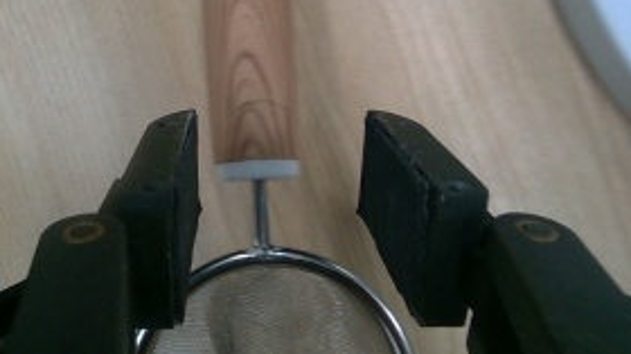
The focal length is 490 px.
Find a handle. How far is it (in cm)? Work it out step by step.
Location: (249, 52)
Edges: (207, 23), (290, 19)
Size in pixels = sqrt((290 - 207)^2 + (23 - 19)^2) = 83 px
Actual size ≈ 2.1 cm
Depth = focal length * actual size / size in pixels = 490 * 2.1 / 83 = 12.4 cm
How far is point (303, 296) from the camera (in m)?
0.138
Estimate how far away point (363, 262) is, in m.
0.136
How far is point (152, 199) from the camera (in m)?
0.073
